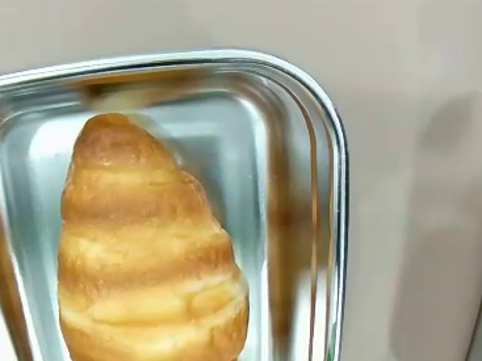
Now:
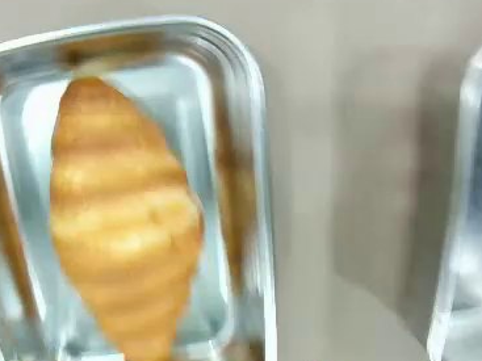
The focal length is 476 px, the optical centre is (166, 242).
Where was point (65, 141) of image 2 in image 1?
[79, 201]
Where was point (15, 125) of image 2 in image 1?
[18, 162]
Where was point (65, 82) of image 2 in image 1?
[83, 117]
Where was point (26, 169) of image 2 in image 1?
[31, 215]
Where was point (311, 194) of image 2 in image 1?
[377, 267]
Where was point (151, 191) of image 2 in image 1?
[188, 271]
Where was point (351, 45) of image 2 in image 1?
[440, 88]
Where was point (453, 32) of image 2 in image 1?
out of view
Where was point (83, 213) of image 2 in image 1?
[97, 294]
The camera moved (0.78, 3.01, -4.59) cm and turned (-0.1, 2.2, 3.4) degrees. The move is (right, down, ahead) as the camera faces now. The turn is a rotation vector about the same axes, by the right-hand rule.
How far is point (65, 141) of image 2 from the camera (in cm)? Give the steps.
Match in image 1: (79, 201)
Lens distortion: small
Without the rotation = (79, 201) rotated by (0.1, -2.2, -3.4) degrees = (58, 206)
Disparity in y = 206 − 141 = 65 px
Pixels from centre = 206 − 242 = -36 px
Depth = (focal length × move down − pixels from centre × move ahead) / disparity = (476 × 3.01 − (-36) × (-4.59)) / 65 = (1432.76 − 165.24) / 65 = 1267.52 / 65 = 19.5 cm
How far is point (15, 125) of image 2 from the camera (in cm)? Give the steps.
Match in image 1: (18, 162)
Lens distortion: too large to triangulate
Depth ≈ 22.0 cm
